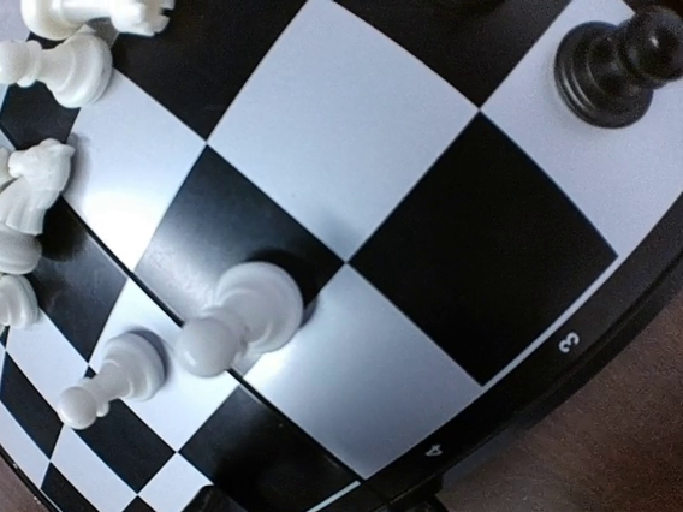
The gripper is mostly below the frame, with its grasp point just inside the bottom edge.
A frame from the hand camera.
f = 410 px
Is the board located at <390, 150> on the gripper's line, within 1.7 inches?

No.

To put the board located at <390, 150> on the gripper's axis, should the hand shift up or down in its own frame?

Up.

